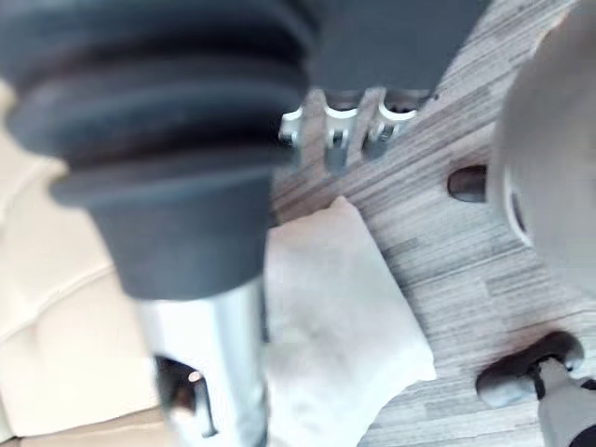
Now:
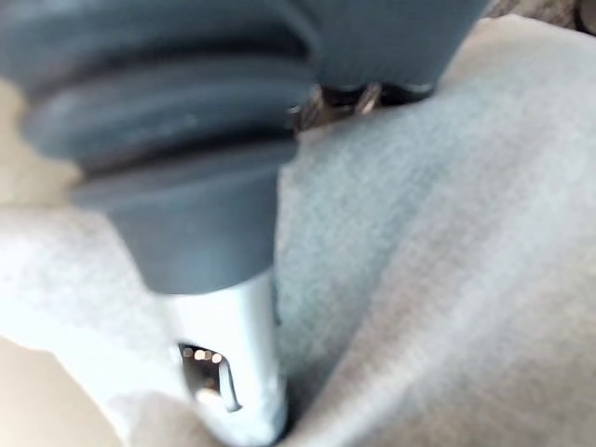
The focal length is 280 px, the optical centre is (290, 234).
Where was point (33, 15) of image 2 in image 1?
on the gripper
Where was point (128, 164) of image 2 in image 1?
on the gripper
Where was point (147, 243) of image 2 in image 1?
moved
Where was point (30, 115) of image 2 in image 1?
on the gripper
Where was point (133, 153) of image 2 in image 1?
on the gripper
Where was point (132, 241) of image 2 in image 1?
moved
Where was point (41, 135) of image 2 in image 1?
on the gripper
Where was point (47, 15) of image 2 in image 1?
on the gripper
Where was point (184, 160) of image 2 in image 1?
on the gripper
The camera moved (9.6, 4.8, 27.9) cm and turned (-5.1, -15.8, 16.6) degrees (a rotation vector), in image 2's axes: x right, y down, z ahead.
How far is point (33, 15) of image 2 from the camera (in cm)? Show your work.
In image 1: it moves with the camera, so can't triangulate
Depth: about 4.3 cm
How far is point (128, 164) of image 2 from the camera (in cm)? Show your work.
In image 1: it moves with the camera, so can't triangulate
Depth: about 6.0 cm
